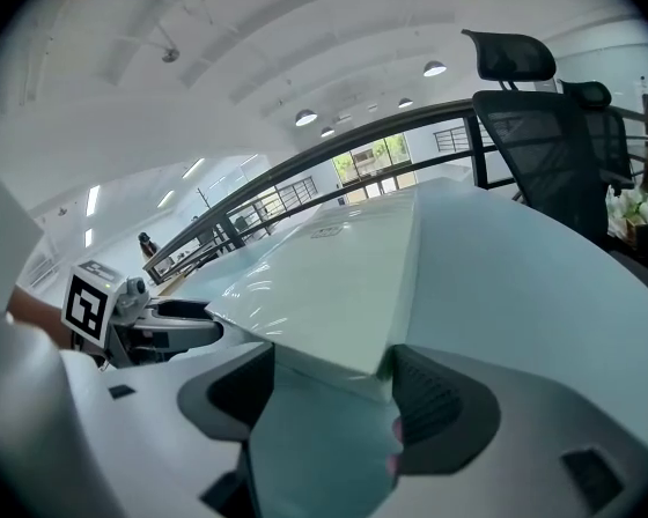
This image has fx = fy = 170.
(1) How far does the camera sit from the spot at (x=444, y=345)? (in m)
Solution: 0.11
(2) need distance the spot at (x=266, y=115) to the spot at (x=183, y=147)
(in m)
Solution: 3.37
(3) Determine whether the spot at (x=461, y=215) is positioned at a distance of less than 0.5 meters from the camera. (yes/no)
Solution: Yes.
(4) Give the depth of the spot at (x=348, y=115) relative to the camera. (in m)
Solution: 5.02
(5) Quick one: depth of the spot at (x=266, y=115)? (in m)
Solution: 4.32
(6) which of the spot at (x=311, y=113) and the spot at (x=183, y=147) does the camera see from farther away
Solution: spot at (x=311, y=113)
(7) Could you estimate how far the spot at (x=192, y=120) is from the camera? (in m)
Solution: 2.30
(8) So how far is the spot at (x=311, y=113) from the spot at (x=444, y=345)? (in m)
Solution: 4.33
